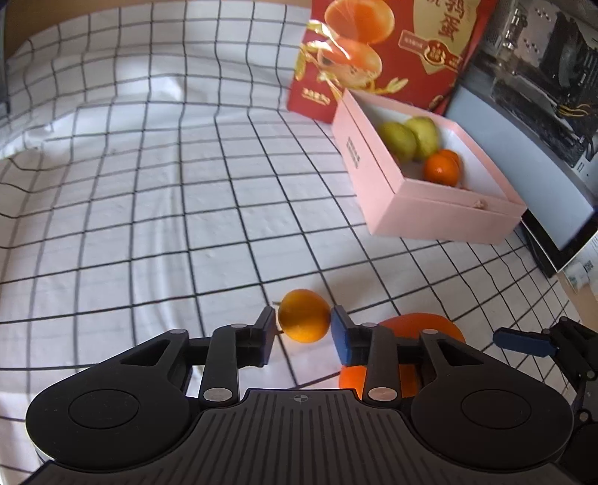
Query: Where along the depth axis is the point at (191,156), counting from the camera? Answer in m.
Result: Maybe 0.273 meters.
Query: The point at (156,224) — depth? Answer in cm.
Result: The camera is 21.0 centimeters from the point at (156,224).
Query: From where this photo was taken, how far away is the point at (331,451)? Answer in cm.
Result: About 4.3 centimeters.
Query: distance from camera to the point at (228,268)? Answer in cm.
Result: Approximately 20.0 centimeters.
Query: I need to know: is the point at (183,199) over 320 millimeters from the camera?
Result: no
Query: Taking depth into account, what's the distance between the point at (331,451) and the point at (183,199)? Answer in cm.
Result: They're about 23.4 centimeters apart.
